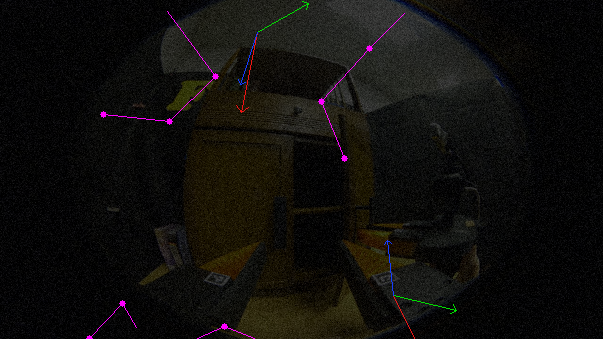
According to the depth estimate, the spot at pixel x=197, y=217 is 28.3 centimetres from the camera.
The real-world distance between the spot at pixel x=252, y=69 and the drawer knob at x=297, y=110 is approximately 54.9 centimetres.
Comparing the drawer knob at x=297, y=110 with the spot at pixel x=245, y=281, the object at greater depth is the drawer knob at x=297, y=110.
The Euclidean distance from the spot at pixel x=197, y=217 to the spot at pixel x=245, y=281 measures 29.6 centimetres.
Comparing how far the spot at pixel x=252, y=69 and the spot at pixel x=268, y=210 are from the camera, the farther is the spot at pixel x=252, y=69.
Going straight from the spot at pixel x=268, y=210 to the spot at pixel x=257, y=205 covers 3.0 centimetres.
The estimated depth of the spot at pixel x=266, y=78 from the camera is 70.3 centimetres.
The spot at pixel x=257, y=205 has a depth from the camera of 34.0 centimetres.
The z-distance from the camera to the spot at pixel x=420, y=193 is 84.9 centimetres.
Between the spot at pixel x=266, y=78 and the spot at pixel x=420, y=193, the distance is 137.0 centimetres.
